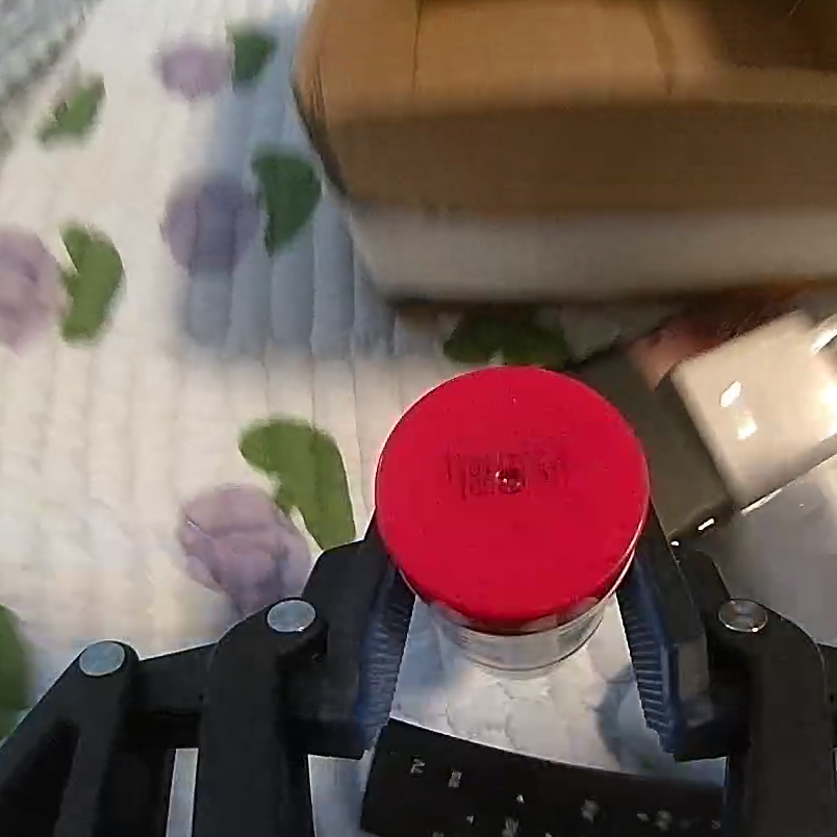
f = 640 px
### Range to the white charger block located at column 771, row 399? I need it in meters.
0.191 m

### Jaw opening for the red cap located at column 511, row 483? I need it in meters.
0.033 m

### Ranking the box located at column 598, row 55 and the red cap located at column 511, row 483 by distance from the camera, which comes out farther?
the box

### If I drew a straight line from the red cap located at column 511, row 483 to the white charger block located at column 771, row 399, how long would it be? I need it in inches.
5.6 in

